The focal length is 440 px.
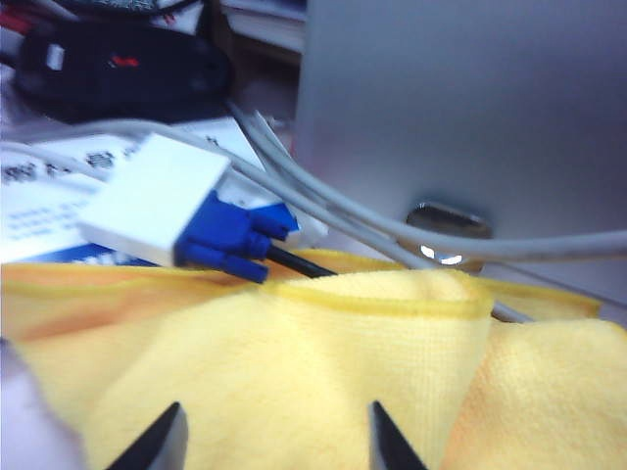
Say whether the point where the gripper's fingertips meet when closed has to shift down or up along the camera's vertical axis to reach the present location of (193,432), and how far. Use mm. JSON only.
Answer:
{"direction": "down", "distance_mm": 25}

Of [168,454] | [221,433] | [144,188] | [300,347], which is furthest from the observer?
[144,188]

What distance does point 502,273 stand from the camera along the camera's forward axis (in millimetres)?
231

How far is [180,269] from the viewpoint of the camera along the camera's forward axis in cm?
18.0

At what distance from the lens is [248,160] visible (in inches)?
9.41

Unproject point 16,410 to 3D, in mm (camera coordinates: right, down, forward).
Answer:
(-108, 63, 158)

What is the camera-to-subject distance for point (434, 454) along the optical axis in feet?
0.449

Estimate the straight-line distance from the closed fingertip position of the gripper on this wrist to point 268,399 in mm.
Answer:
54

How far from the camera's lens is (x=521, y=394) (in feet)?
0.480

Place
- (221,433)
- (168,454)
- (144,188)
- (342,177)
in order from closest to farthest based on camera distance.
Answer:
1. (168,454)
2. (221,433)
3. (144,188)
4. (342,177)

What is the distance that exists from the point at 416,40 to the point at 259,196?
99mm

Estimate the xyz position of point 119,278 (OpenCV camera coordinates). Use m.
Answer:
(-0.077, 0.017, 0.172)

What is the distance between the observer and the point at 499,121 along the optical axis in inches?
7.61

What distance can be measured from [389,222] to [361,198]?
0.157 ft

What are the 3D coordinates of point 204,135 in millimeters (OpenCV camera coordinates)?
(-64, -54, 247)

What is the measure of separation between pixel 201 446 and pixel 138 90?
0.614ft

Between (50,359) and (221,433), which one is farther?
(50,359)

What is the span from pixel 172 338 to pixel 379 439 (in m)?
0.102

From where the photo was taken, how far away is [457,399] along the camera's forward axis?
141 millimetres

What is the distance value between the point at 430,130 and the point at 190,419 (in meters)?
0.155

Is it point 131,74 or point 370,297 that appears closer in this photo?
point 370,297

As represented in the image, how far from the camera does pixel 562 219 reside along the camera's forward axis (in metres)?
0.214

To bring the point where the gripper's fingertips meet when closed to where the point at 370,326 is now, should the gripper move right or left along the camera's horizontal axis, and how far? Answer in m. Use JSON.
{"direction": "right", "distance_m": 0.027}

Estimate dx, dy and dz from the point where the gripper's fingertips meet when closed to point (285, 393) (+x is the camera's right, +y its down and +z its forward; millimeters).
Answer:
(-2, 16, 53)

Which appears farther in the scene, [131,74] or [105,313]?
[131,74]

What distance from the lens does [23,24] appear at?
0.253 meters
